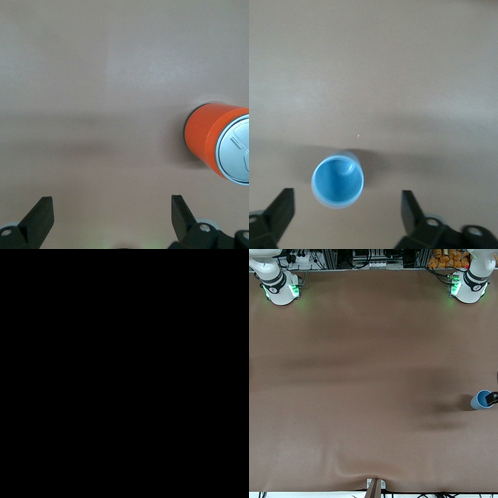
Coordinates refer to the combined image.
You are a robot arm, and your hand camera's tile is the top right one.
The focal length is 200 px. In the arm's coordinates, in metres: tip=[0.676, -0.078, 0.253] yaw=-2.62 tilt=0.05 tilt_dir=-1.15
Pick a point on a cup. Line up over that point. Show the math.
Cup: pixel (337, 181)
Going straight down, the gripper lands at: (355, 152)
Gap right in the picture ≈ -0.035 m
Gap up in the picture ≈ -0.053 m
Picture right, in the arm's axes = (cos(yaw), sin(yaw)) = (cos(-2.62), sin(-2.62)) = (-0.867, -0.498)
Picture up, in the arm's axes = (-sin(yaw), cos(yaw)) = (0.498, -0.867)
Move = gap right × picture right + gap up × picture up = -0.035 × (-0.867, -0.498) + (-0.053) × (0.498, -0.867) = (0.004, 0.063) m
Goal = tip + move = (0.676, -0.078) + (0.004, 0.063) = (0.680, -0.015) m
Length of the move = √(0.004² + 0.063²) = 0.063 m
Lined up before moving (within 0.02 m)? 0.063 ≥ 0.02, so no
